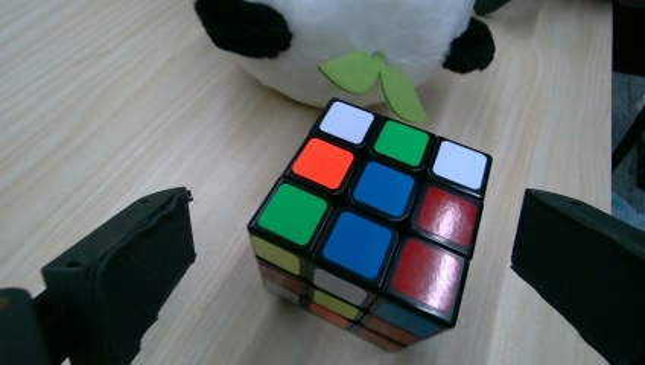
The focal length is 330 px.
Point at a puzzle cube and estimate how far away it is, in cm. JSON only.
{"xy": [364, 225], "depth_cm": 8.9}
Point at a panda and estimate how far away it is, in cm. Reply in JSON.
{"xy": [285, 35], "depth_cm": 12.7}
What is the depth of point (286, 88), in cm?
16.5
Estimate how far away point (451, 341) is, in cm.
12.8
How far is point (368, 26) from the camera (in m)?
0.13
